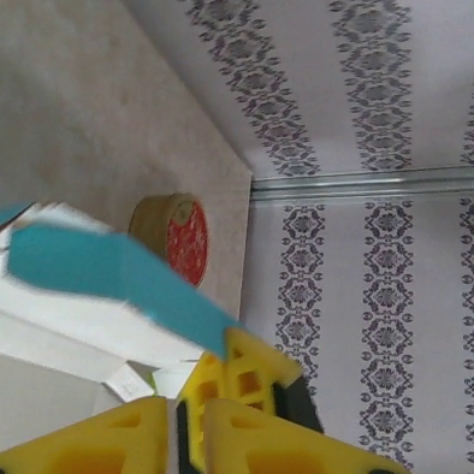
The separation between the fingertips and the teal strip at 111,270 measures 64 mm.
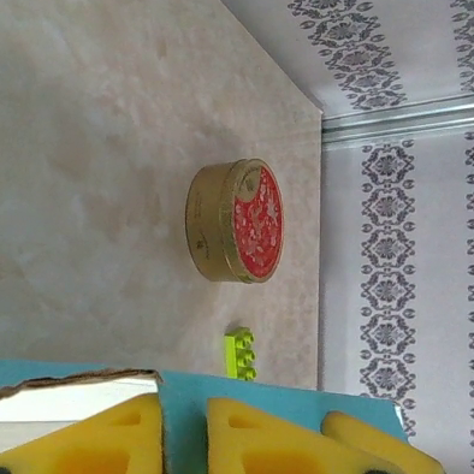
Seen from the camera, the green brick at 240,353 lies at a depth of 408 mm.
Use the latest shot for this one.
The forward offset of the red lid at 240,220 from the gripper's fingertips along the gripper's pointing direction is 251 mm.
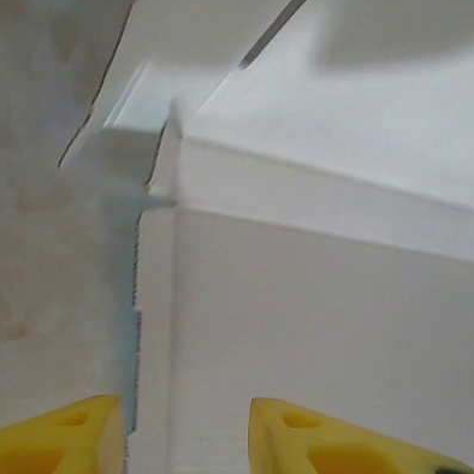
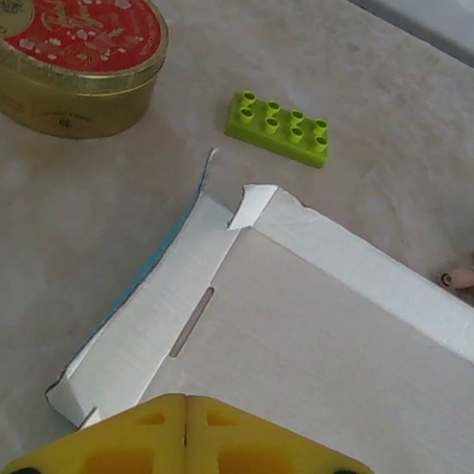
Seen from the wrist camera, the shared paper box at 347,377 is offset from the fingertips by 73 mm to the right.
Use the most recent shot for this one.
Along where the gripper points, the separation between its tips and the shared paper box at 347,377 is 97 mm.
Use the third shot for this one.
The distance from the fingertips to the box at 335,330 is 135 mm.
